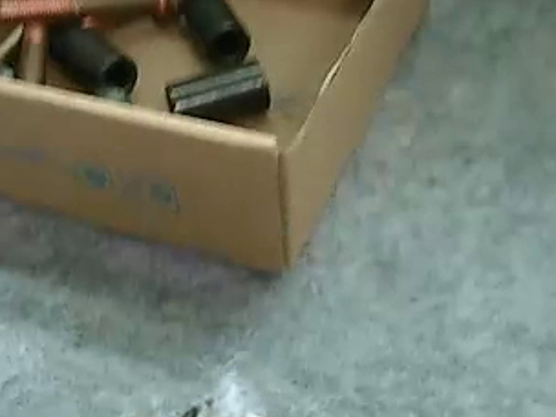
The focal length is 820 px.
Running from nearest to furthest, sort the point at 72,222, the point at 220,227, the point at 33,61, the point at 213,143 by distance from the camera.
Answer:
1. the point at 213,143
2. the point at 220,227
3. the point at 72,222
4. the point at 33,61

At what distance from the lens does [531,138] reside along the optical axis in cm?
29.5

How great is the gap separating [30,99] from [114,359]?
7.9cm

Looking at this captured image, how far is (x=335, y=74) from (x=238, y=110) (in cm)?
5.8

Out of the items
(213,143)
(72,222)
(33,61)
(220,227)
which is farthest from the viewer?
(33,61)

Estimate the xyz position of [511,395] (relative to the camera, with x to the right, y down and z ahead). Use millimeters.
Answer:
(63, 51, 223)

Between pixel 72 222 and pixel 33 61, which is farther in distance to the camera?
pixel 33 61

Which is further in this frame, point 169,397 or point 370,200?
point 370,200

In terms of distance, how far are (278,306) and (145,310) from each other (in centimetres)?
4.1

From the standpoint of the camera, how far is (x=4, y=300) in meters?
0.252

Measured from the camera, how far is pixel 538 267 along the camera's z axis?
25.4cm

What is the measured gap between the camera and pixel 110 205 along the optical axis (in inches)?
10.21

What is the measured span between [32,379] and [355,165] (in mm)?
130

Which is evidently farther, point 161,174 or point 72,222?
point 72,222

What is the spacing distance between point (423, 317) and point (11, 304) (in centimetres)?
12.5

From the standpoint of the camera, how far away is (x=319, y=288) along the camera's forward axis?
251 millimetres

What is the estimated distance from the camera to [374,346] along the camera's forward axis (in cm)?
23.5

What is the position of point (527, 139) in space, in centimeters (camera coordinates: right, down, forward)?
(8.6, -2.3, 29.4)

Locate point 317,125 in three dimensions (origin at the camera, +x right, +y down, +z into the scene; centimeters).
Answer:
(1.1, -2.4, 24.2)

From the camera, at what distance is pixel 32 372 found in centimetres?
23.3

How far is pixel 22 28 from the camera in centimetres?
32.2

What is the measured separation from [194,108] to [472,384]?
0.132 metres

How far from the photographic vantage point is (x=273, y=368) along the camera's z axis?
230mm
